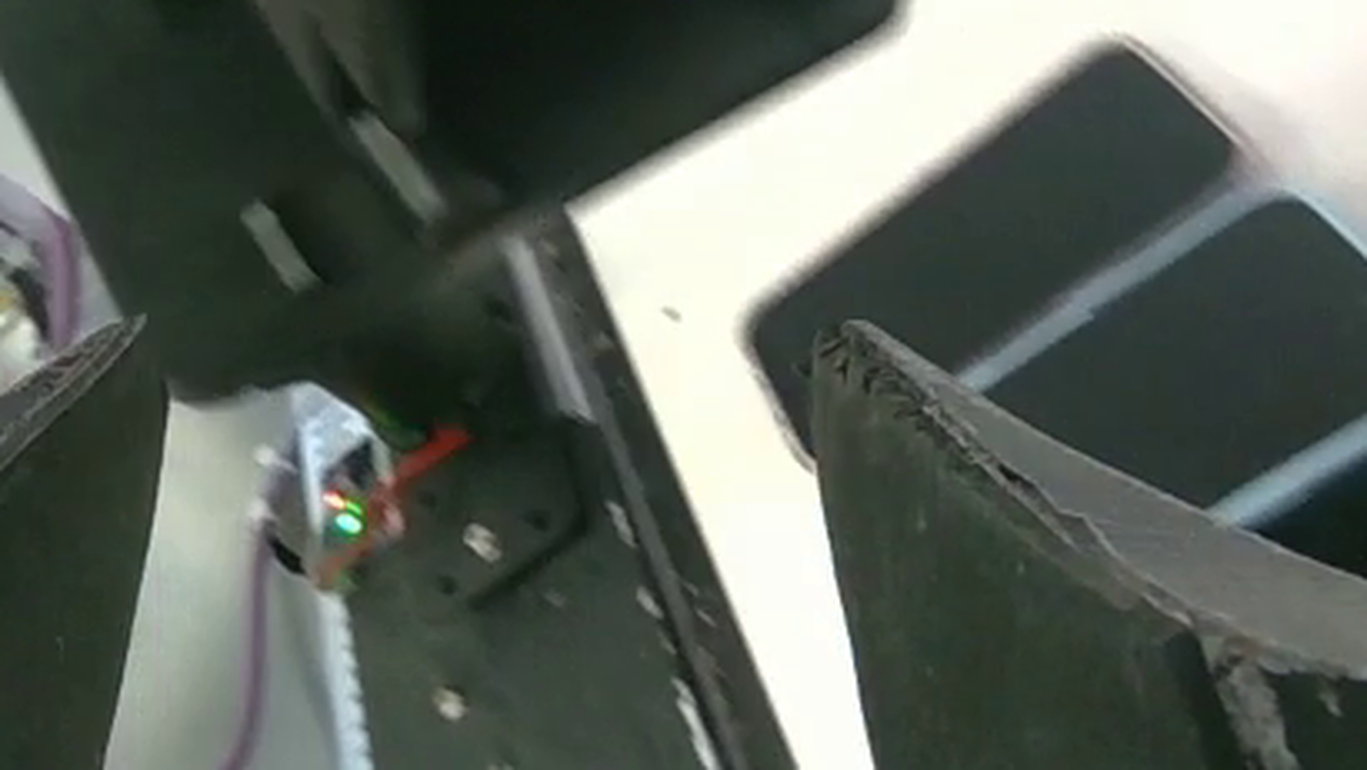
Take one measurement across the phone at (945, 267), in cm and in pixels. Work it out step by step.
Physical size ≈ 14.8 cm
Edges: (769, 389), (1195, 97)
Size in pixels = √((1195 - 769)² + (389 - 97)²) = 516 px
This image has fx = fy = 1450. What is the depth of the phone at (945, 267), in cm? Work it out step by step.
Depth = focal length × physical size / size in pixels = 1450 × 14.8 / 516 = 41.6 cm
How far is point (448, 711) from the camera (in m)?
0.455
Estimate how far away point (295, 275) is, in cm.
17.3
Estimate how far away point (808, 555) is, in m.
0.409
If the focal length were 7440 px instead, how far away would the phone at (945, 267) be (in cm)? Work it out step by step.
Depth = focal length × physical size / size in pixels = 7440 × 14.8 / 516 = 213.4 cm
